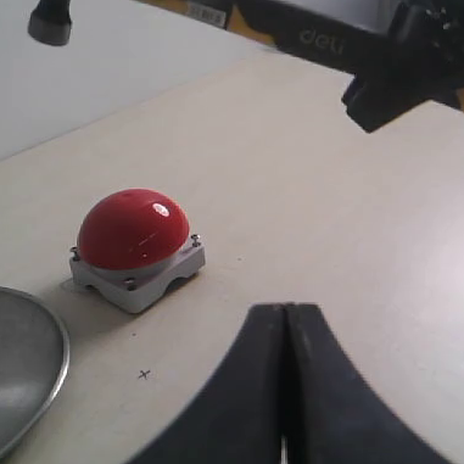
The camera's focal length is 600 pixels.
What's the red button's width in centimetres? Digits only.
8.7
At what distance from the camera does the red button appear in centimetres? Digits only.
48.0
